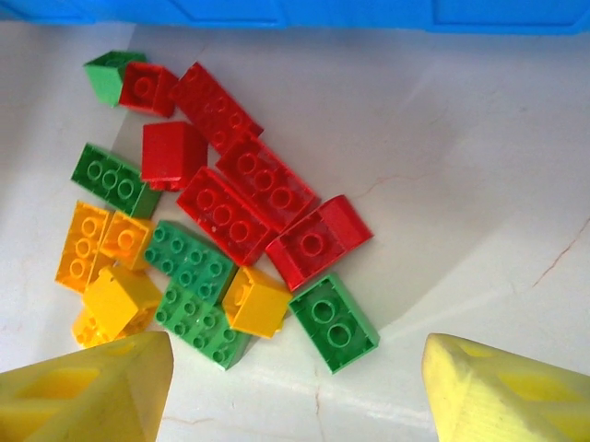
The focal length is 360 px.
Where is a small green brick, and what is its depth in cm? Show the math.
Pixel: (194, 319)
Endpoints: (163, 297), (242, 353)
Span in the image = √((242 - 163)² + (353 - 297)²) = 97 px
Physical span ≈ 6.3 cm
Distance = focal length · physical span / span in the image = 360 · 6.3 / 97 = 23.4 cm
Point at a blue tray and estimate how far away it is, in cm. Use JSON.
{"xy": [443, 16], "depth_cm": 19.0}
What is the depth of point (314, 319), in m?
0.218
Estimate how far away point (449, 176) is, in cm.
21.2
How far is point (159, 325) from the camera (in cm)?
26.4
